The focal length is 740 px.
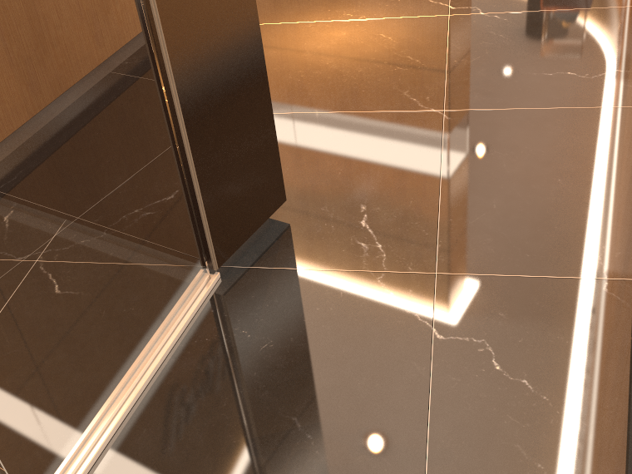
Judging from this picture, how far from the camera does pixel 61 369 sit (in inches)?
64.5

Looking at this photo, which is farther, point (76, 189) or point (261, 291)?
point (261, 291)

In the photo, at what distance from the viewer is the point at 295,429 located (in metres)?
1.81

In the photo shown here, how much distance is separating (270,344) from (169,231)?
418 millimetres

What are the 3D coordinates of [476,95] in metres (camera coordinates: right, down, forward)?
(0.66, -0.58, 3.05)

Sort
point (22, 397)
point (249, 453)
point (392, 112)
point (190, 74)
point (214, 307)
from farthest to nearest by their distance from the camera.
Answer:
point (392, 112), point (214, 307), point (190, 74), point (249, 453), point (22, 397)

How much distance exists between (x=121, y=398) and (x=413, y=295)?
0.86m

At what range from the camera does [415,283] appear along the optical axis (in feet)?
7.16

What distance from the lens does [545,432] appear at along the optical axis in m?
1.74

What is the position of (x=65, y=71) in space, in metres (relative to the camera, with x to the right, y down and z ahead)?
(-0.52, -0.35, 1.51)

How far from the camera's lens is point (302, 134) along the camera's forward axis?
9.66 ft

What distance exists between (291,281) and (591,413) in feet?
2.97

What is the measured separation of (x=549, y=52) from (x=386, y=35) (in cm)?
79

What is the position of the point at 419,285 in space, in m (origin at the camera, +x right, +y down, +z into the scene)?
(0.30, 0.14, 2.17)

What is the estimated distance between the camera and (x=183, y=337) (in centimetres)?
210

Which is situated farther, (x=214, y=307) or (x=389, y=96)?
(x=389, y=96)

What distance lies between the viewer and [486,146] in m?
2.73

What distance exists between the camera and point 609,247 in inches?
87.6

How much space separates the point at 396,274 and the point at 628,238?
70cm

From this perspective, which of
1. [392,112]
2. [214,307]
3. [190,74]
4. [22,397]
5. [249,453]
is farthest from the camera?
[392,112]

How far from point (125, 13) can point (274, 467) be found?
1.11 m

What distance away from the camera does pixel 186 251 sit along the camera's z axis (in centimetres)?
210

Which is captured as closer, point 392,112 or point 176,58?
point 176,58
